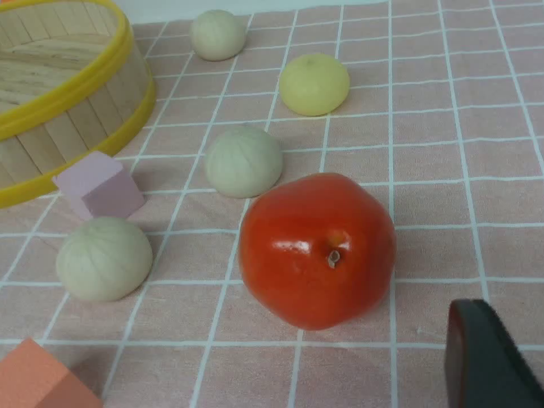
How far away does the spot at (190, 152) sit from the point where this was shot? about 15.9 inches
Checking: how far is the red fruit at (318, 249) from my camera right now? about 8.4 inches
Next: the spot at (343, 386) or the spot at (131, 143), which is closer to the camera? the spot at (343, 386)
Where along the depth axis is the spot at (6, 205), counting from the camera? about 15.6 inches
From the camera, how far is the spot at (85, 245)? about 11.6 inches
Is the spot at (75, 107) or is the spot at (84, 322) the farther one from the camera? the spot at (75, 107)
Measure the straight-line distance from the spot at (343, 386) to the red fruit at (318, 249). about 2.9 inches
